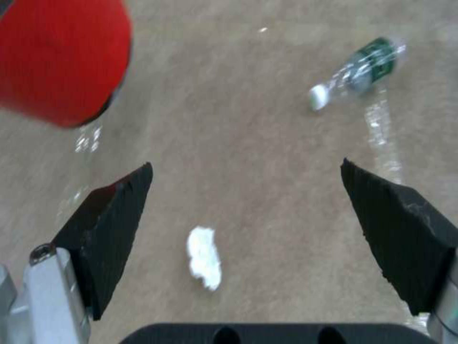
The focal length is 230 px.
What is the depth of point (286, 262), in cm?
34.5
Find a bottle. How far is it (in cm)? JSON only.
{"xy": [358, 71], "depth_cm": 39.9}
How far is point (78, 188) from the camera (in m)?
0.393
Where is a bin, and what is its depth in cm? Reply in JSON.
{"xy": [62, 57], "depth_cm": 21.0}
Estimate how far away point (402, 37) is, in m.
0.481
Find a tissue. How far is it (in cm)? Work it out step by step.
Pixel: (204, 258)
Edges: (189, 261), (219, 256)
Span in the image = √((219 − 189)² + (261 − 256)²) = 30 px
Real span ≈ 4.4 cm
Depth = focal length × real span ÷ span in the image = 230 × 4.4 ÷ 30 = 33.7 cm
